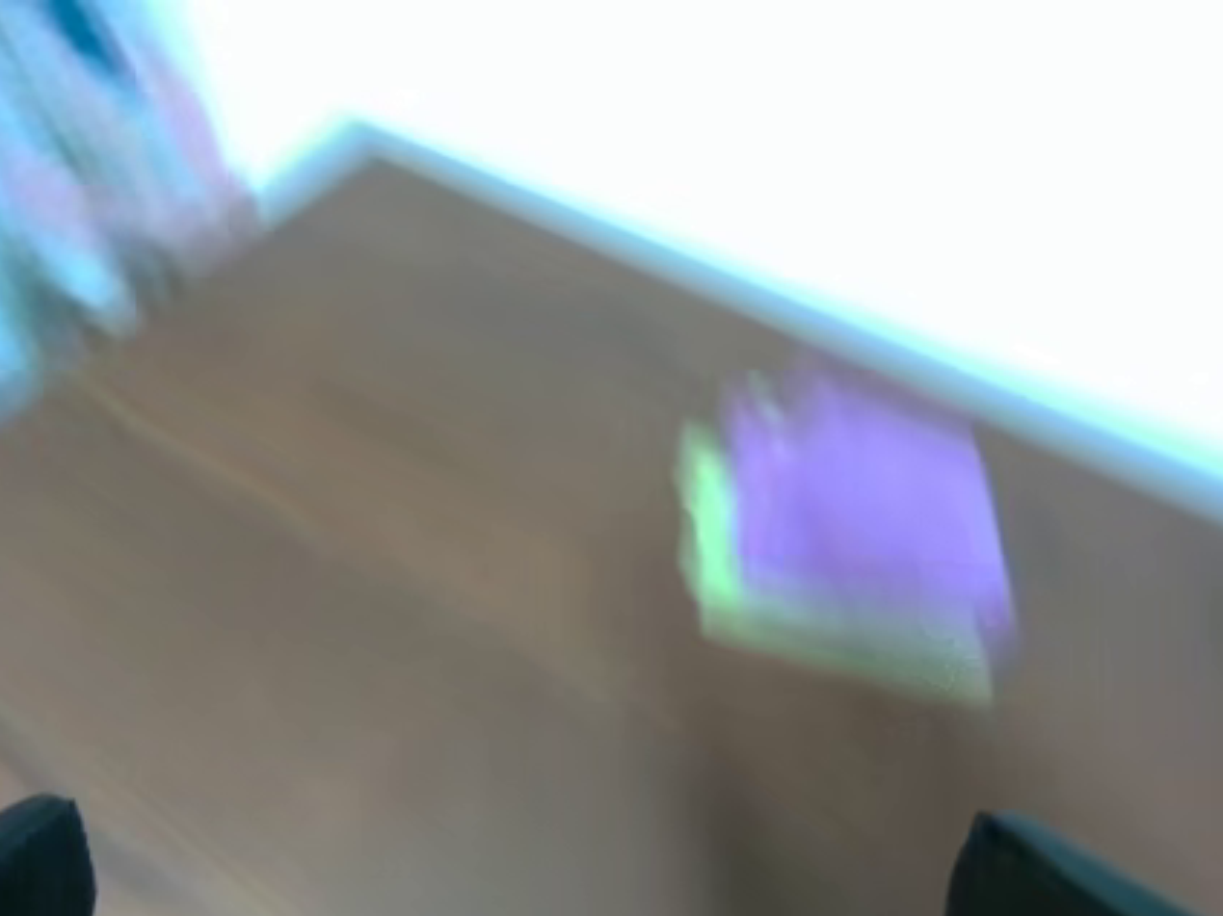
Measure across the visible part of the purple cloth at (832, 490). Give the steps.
Actual size ≈ 13.7 cm
Edge pixels: (733, 469), (995, 526)
Size in pixels = √((995 − 733)² + (526 − 469)²) = 268 px
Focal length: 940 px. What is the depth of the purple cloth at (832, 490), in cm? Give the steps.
Distance = focal length × actual size ÷ size in pixels = 940 × 13.7 ÷ 268 = 48.1 cm
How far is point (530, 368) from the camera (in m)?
0.621
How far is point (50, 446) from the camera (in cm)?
57.8
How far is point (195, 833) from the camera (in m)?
0.449
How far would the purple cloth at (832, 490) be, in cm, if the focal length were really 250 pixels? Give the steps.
Distance = focal length × actual size ÷ size in pixels = 250 × 13.7 ÷ 268 = 12.8 cm
